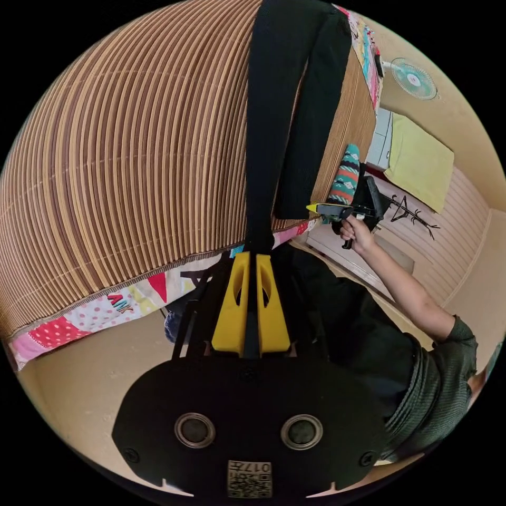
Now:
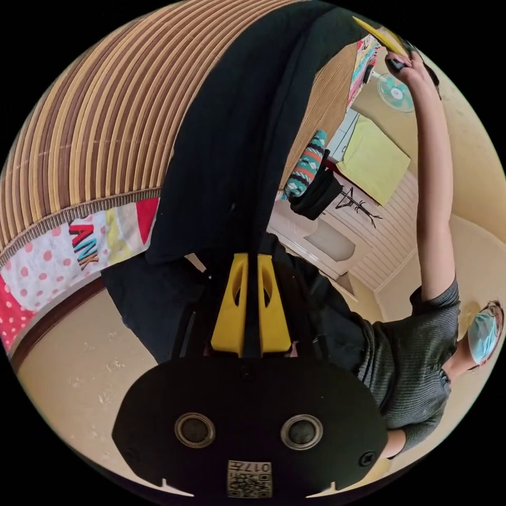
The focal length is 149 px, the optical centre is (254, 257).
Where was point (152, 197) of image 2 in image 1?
[161, 272]
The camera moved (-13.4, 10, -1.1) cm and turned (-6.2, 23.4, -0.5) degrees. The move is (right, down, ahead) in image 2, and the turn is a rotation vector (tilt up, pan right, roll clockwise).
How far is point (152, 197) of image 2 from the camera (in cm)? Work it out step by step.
Match in image 1: (161, 272)
Lens distortion: too large to triangulate
Depth by eye ≈ 19.4 cm
